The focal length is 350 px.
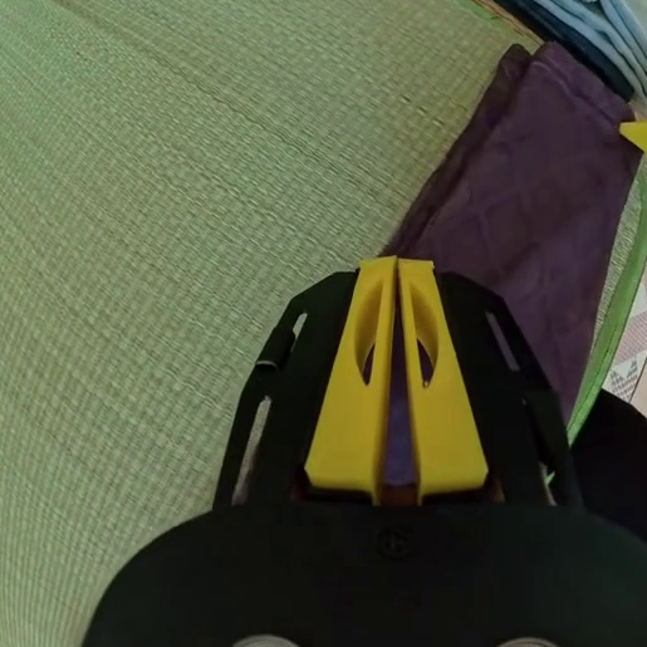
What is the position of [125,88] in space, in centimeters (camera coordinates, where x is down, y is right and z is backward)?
(-21.6, -20.9, -27.4)

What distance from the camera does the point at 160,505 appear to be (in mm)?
299

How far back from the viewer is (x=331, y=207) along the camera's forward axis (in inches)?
11.17

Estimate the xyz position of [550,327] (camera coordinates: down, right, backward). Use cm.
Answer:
(0.8, 20.0, -27.1)

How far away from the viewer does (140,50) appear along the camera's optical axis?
0.270m

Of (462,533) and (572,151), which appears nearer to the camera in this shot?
(462,533)

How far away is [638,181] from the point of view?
0.278m

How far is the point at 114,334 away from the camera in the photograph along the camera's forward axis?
289mm

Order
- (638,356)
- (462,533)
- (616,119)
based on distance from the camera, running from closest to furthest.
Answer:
(462,533)
(616,119)
(638,356)

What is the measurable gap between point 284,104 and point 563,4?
333 millimetres

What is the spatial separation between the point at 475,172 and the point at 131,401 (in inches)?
14.18

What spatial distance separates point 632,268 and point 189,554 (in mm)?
438

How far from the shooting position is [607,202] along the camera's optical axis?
0.259 metres

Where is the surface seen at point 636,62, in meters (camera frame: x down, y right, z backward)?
(-0.294, 0.343, -0.217)

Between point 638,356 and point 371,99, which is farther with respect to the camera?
point 638,356

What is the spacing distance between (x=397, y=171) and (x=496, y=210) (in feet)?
0.307

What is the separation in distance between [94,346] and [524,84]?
469mm

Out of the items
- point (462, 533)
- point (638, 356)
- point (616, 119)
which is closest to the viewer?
point (462, 533)

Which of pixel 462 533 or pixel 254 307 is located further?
pixel 254 307

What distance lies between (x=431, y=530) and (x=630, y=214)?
42.3 centimetres

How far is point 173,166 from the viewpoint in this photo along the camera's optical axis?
28.0cm

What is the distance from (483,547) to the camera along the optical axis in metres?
0.048

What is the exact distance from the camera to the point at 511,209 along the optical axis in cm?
26.3
